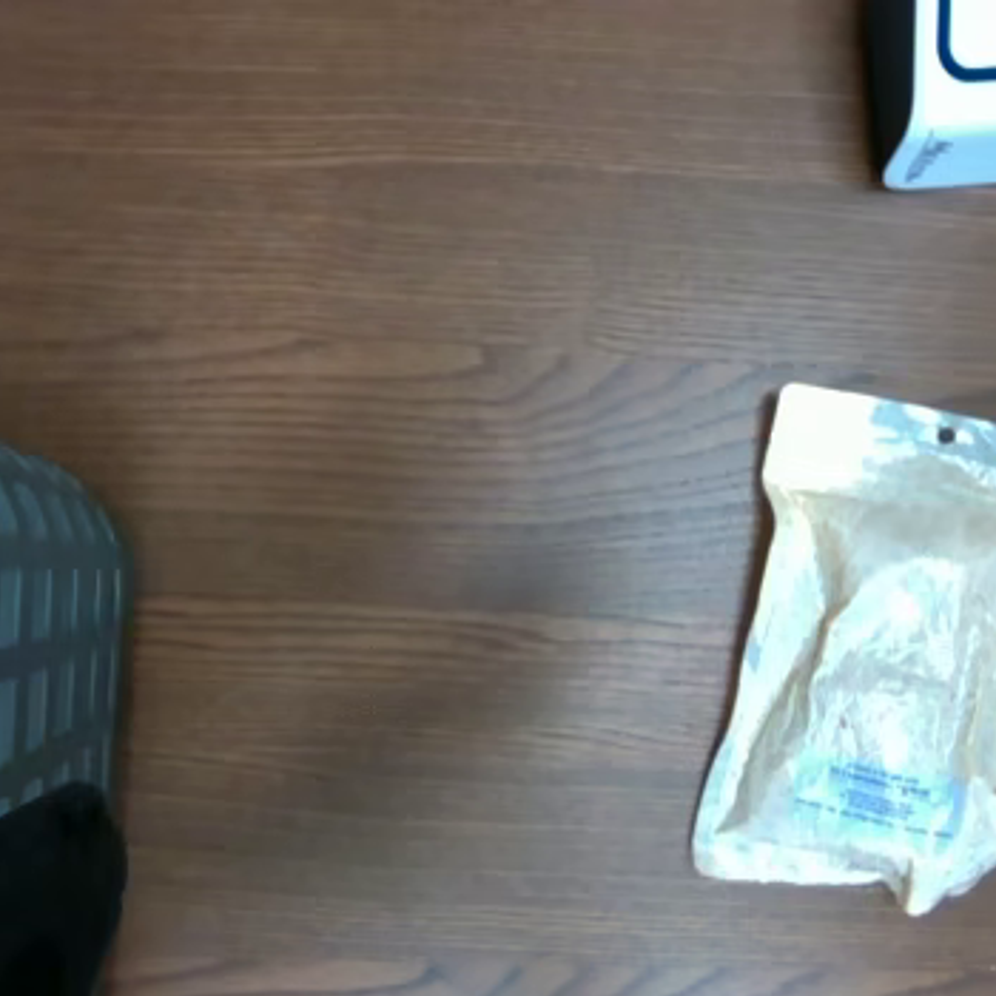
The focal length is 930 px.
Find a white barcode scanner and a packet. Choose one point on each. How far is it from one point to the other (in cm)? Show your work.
White barcode scanner: pixel (991, 69), depth: about 38.5 cm
Packet: pixel (940, 510), depth: about 41.9 cm
Gap in the image plane: about 18.5 cm
Depth gap = 41.9 - 38.5 = 3.4 cm
Distance = sqrt(gap in the image plane^2 + depth gap^2) = sqrt(18.5^2 + 3.4^2) = 18.8 cm
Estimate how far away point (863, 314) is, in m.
0.445
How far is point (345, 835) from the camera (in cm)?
42.0
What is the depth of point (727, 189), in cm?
44.2
